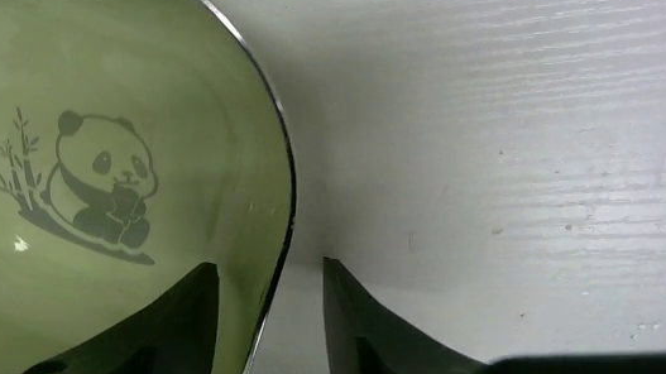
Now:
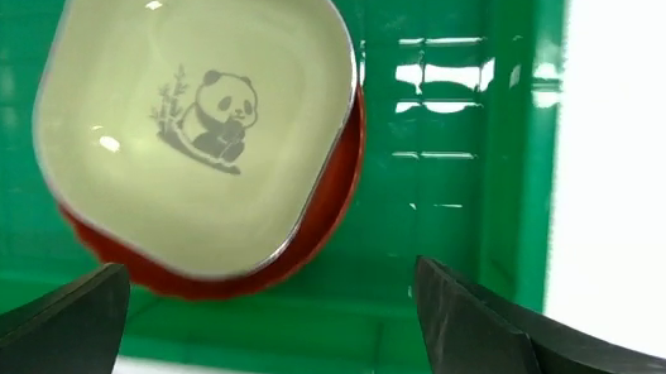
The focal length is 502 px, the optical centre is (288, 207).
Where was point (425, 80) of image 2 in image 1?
out of view
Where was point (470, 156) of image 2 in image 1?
out of view
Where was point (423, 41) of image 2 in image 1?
out of view
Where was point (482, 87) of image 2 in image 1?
out of view
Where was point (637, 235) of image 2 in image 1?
out of view
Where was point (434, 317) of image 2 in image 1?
on the gripper
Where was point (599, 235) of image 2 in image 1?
out of view
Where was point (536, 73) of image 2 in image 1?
out of view
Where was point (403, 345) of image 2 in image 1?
out of view
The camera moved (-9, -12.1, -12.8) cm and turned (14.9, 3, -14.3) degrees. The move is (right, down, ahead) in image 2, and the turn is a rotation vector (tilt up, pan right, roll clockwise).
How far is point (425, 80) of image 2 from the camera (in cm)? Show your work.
Same point in image 1: out of view, so can't triangulate
Estimated depth ≈ 24.4 cm
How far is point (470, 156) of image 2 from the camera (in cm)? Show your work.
Same point in image 1: out of view, so can't triangulate
Estimated depth ≈ 24.3 cm
